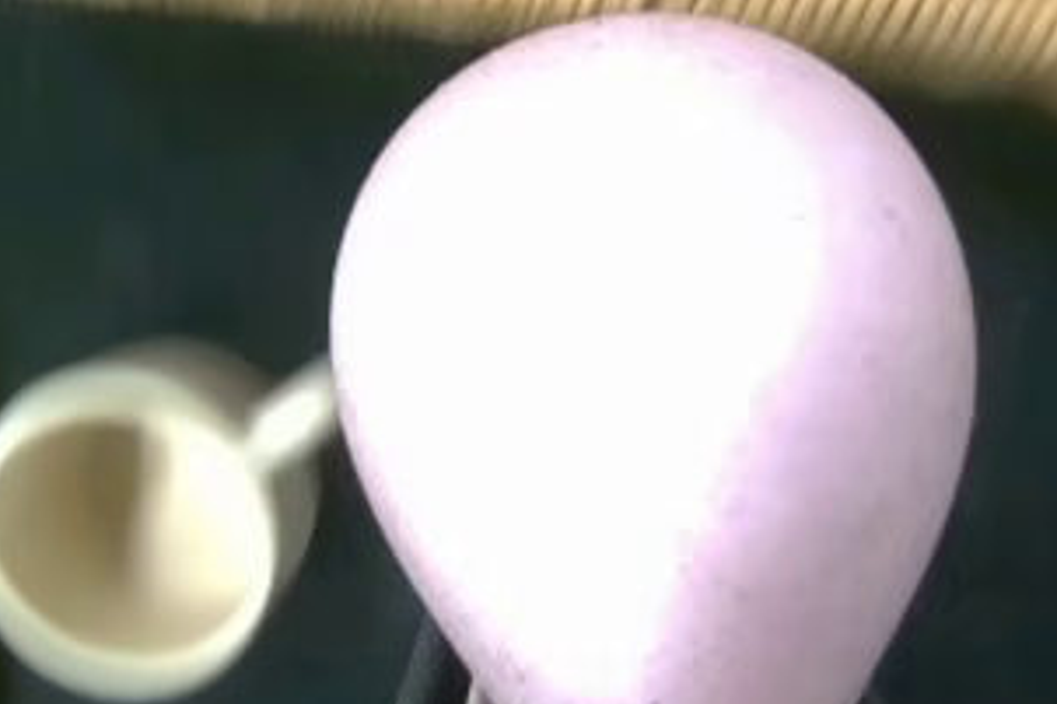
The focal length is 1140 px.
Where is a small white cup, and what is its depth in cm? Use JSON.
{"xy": [141, 499], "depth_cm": 22.2}
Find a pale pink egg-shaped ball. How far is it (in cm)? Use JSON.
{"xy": [652, 323], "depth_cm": 7.4}
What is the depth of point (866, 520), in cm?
7.6
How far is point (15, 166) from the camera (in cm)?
21.0
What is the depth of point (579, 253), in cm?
7.5
